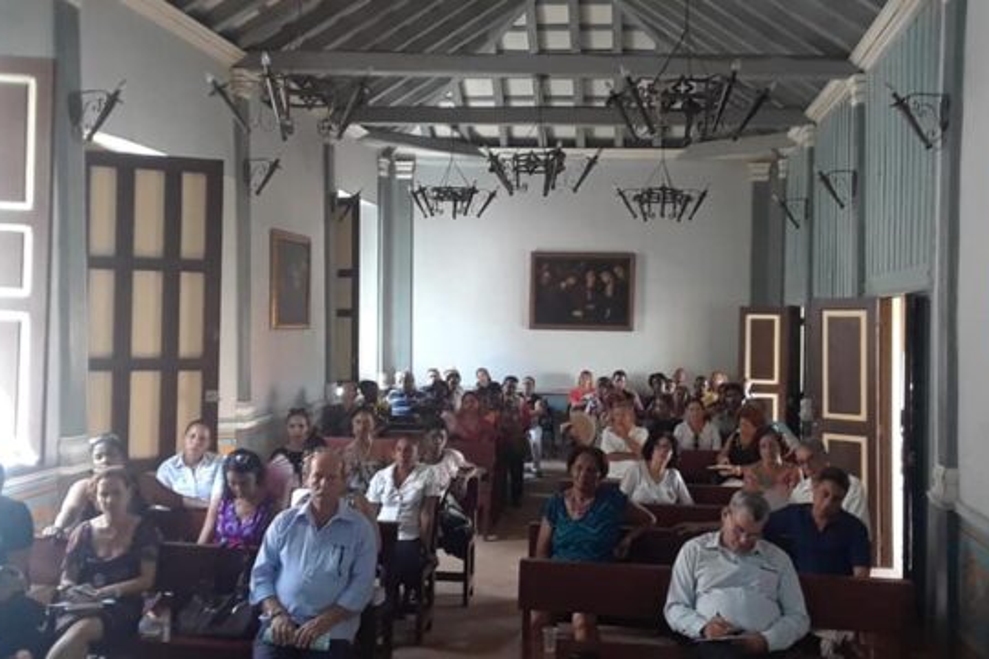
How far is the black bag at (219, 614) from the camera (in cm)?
457.0
